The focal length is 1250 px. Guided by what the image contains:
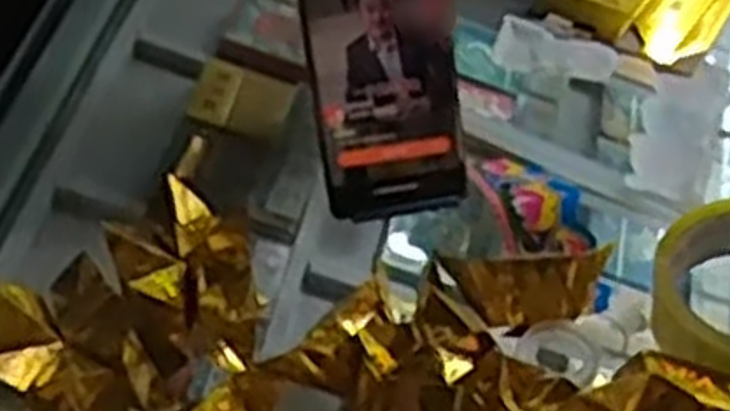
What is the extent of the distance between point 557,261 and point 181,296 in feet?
0.590

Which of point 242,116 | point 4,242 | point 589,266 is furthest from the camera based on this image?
point 242,116

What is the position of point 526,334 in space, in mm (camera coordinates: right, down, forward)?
(79, 64, 610)

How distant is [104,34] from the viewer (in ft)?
2.716

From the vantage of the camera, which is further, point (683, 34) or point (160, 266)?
point (683, 34)

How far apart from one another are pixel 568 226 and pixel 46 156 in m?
0.312

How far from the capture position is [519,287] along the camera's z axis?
0.610 metres

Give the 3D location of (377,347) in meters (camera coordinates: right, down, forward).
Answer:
(0.006, 0.066, 0.582)

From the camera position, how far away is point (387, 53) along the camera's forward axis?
0.634 meters

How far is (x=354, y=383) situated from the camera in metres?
0.586

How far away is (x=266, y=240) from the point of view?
28.82 inches

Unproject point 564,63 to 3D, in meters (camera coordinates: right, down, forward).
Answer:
(0.120, -0.086, 0.745)

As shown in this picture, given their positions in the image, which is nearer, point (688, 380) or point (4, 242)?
point (688, 380)

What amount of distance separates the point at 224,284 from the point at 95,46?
0.301 metres

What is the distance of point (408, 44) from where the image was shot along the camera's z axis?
2.082 ft

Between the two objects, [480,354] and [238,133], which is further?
[238,133]

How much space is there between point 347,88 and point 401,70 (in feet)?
0.095

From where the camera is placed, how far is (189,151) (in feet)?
2.496

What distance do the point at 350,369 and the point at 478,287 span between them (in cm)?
7.7

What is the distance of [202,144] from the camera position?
76.1 cm

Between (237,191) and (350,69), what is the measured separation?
5.98 inches

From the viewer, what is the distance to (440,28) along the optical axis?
0.632m

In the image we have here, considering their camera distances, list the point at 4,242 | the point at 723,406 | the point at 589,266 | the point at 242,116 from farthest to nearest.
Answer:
the point at 242,116
the point at 4,242
the point at 589,266
the point at 723,406
